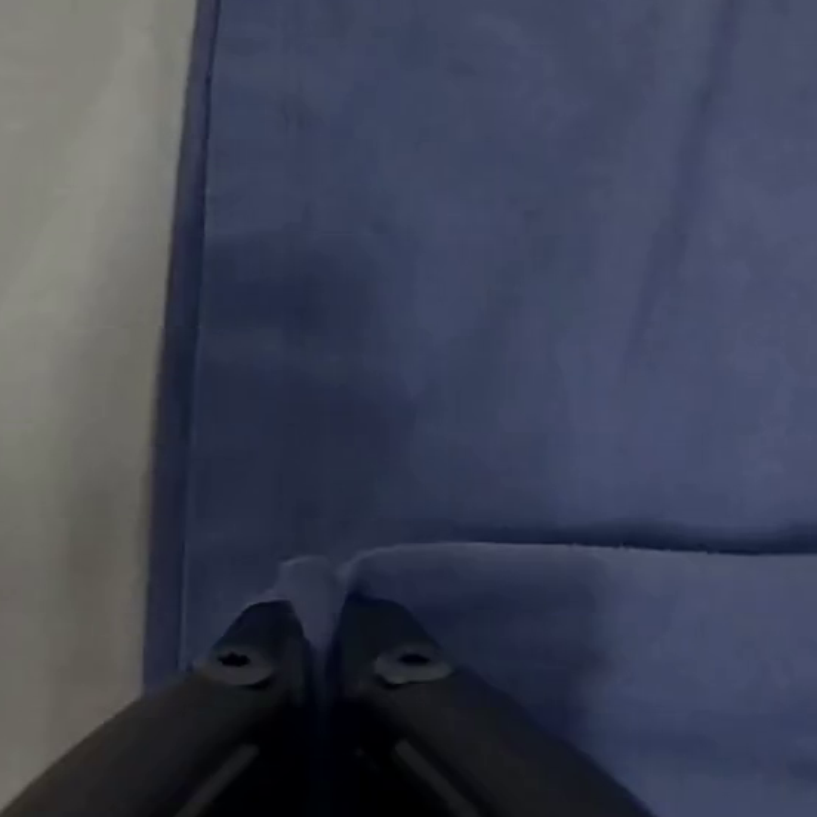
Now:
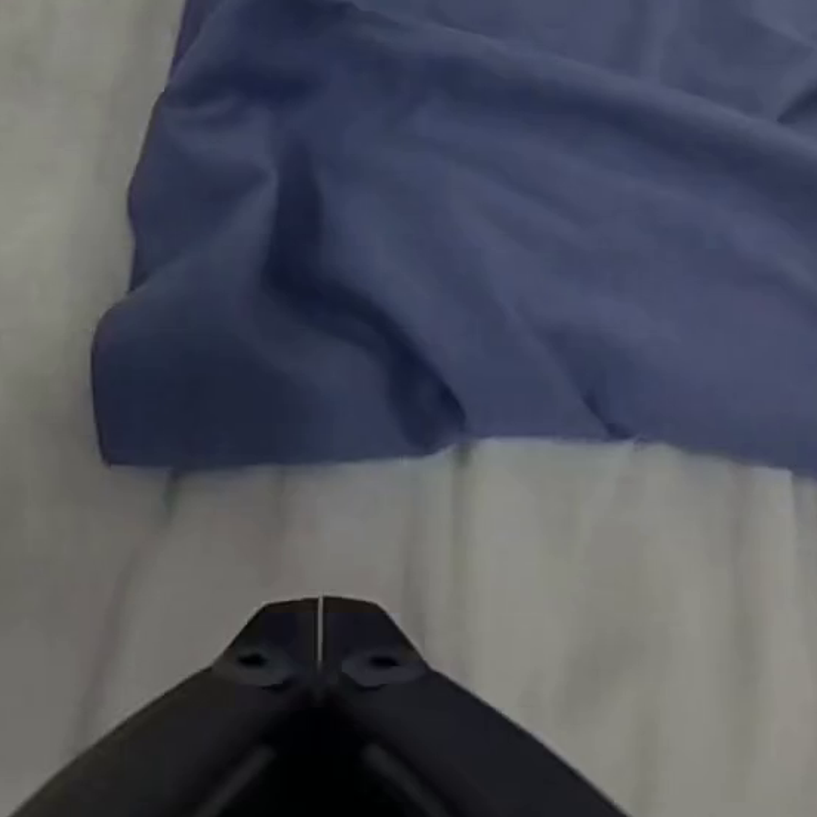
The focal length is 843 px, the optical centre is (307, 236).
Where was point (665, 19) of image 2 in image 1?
out of view
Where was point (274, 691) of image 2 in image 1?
on the gripper
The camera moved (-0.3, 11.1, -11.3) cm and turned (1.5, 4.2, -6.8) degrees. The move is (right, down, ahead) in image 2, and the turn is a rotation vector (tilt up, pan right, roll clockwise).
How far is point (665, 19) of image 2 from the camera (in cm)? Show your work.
In image 1: out of view, so can't triangulate
Depth by eye: about 29.3 cm
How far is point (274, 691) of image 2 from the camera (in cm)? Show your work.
In image 1: it moves with the camera, so can't triangulate
Depth by eye: about 8.1 cm
